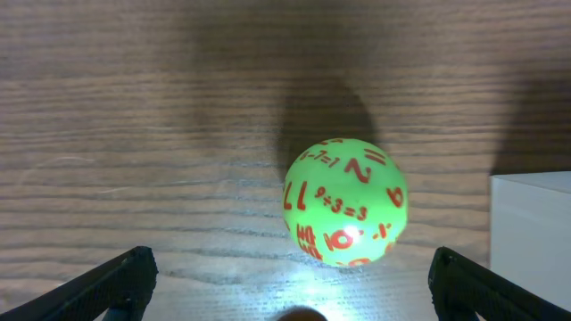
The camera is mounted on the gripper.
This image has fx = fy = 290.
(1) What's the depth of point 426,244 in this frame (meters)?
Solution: 0.195 meters.
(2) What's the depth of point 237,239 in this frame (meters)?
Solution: 0.190 meters.
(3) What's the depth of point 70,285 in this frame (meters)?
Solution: 0.066 meters.
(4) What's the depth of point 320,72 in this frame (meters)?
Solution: 0.181 meters.
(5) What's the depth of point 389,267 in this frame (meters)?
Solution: 0.196 meters.
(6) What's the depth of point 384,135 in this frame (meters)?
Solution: 0.187 meters.
